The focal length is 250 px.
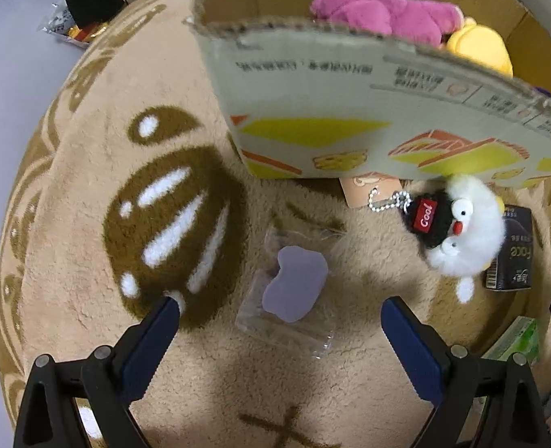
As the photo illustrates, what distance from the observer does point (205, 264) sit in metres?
0.150

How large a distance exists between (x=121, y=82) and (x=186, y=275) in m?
0.194

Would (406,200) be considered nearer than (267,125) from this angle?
No

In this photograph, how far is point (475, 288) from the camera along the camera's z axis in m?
0.135

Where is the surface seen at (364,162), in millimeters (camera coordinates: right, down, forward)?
(46, -32, 121)

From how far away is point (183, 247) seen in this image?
0.151 meters

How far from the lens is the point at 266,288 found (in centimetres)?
13.9

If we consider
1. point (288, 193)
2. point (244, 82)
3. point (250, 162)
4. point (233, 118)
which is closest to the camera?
point (244, 82)

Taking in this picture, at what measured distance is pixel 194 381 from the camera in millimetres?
137

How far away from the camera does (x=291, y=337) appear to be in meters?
0.139

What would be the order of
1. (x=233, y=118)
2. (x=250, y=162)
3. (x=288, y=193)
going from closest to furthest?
(x=233, y=118)
(x=250, y=162)
(x=288, y=193)

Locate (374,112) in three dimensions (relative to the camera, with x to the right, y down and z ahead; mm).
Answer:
(34, -38, 75)

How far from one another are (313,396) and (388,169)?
147 millimetres

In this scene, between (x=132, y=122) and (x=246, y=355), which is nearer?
(x=246, y=355)

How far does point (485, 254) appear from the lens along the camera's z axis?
0.341 ft

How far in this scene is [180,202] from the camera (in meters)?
0.153

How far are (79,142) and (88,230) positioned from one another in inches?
3.43

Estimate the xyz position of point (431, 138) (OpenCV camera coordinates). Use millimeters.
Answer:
(67, -37, 88)

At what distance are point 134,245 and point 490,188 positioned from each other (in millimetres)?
273

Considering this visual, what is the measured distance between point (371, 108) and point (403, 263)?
0.347 feet

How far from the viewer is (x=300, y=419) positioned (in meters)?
0.129

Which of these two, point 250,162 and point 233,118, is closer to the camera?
point 233,118

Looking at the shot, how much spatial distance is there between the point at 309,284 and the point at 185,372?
0.103 meters
